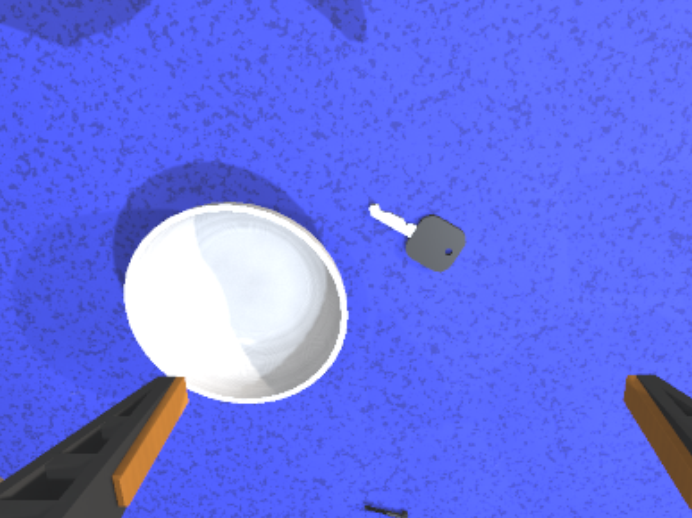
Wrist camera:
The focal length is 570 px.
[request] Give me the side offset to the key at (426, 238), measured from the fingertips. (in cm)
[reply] right by 1.4 cm
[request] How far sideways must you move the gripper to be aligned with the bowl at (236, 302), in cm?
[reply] left by 8.9 cm
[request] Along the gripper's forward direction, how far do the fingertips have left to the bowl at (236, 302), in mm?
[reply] approx. 169 mm
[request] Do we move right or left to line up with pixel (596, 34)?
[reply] right
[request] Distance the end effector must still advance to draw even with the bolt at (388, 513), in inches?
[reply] approx. 6.8 in
